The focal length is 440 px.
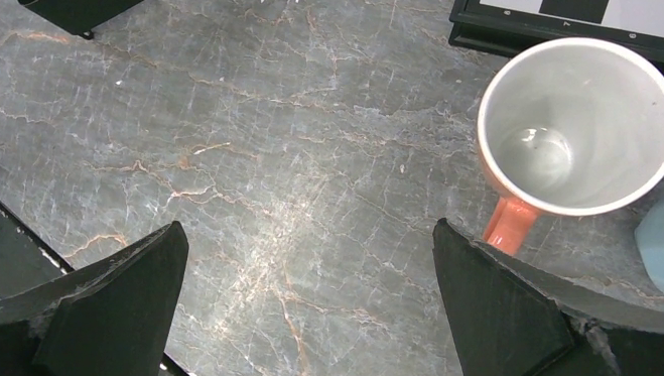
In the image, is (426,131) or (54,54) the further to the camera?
(54,54)

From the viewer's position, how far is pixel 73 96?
1.310 ft

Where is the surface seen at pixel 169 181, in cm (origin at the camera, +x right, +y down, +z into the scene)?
(-13.8, -0.5, 36.3)

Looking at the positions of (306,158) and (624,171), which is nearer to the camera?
(624,171)

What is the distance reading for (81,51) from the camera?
403 millimetres

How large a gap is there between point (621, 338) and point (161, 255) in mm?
107

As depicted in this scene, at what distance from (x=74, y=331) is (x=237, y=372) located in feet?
0.913

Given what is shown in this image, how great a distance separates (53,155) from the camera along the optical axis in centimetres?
39.7

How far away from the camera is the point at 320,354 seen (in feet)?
1.038

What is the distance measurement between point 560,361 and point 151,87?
1.254ft

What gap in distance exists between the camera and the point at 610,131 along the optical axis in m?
0.238

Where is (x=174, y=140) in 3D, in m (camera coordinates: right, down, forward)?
(-0.135, -0.041, 0.367)

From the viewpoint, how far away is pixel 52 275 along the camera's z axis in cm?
37.9

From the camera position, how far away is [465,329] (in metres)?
0.120

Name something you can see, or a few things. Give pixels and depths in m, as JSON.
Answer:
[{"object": "upright orange cup", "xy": [578, 126], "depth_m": 0.266}]

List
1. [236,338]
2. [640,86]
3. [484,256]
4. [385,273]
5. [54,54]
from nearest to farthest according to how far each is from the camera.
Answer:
[484,256], [640,86], [385,273], [236,338], [54,54]

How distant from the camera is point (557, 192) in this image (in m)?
0.288

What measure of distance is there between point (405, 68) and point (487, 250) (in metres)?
0.239
